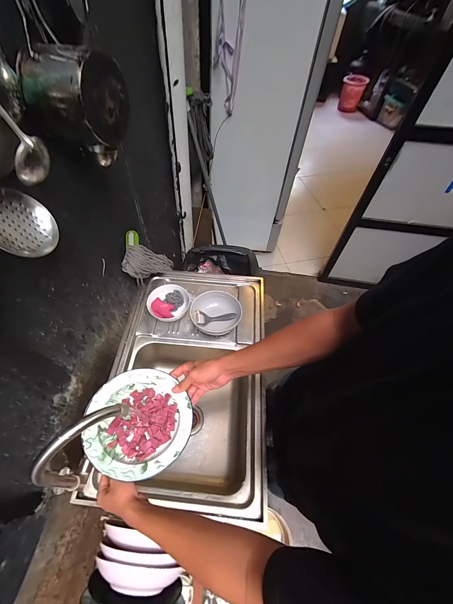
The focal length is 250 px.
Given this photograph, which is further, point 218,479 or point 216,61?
point 216,61

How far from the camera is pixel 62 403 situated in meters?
0.576

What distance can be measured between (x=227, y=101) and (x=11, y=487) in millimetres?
1703

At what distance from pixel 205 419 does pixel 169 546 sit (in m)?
0.546

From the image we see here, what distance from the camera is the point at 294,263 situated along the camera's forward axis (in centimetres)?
218.5

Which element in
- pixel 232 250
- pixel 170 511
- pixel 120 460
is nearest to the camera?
pixel 170 511

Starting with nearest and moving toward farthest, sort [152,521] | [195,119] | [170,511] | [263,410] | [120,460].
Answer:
1. [152,521]
2. [170,511]
3. [120,460]
4. [263,410]
5. [195,119]

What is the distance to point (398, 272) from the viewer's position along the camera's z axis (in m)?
0.360

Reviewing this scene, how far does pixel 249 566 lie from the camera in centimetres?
27.9

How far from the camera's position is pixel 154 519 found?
370mm

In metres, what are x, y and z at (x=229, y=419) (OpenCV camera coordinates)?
(0.006, 0.432, 0.875)

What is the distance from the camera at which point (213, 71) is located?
1215 mm

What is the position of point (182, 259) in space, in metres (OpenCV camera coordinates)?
(-0.299, -0.260, 1.643)

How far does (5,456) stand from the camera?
1.381 ft

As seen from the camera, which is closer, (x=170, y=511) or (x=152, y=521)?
(x=152, y=521)

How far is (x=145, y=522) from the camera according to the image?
36.7cm

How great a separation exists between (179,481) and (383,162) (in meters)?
1.687

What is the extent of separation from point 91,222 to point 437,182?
5.433 feet

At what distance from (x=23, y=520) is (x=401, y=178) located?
77.16 inches

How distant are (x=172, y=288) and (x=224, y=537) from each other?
73.1 cm

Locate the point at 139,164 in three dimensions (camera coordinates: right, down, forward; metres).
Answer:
(-0.321, -0.486, 0.936)

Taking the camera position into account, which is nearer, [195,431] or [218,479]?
[218,479]

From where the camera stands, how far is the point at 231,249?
1455mm
